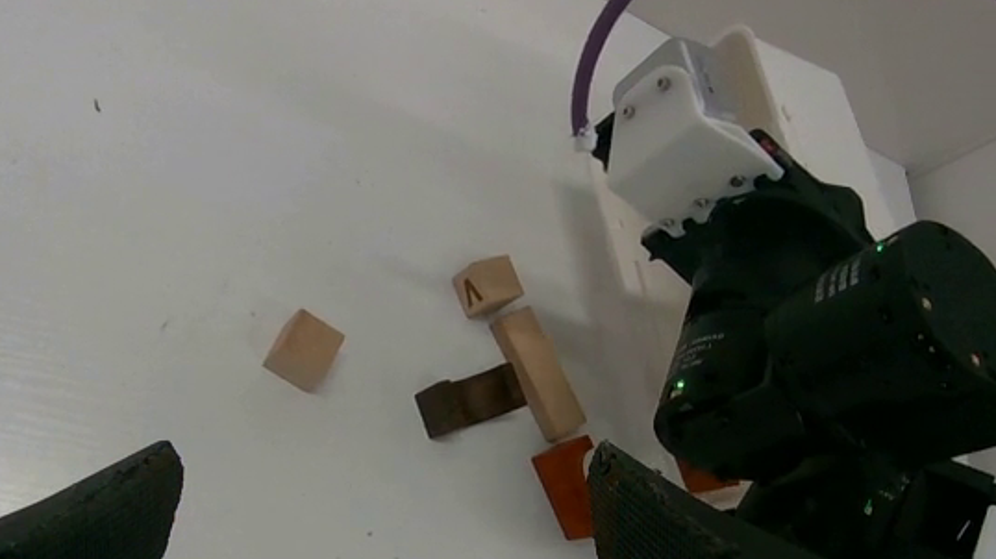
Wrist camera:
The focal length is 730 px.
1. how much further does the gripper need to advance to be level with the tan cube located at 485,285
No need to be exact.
roughly 259 mm
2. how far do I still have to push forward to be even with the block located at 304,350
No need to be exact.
roughly 177 mm
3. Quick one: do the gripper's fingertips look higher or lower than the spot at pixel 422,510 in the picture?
higher
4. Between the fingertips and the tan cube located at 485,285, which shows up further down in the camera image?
the fingertips
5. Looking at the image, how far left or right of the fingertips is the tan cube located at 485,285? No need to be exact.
right: 53 mm
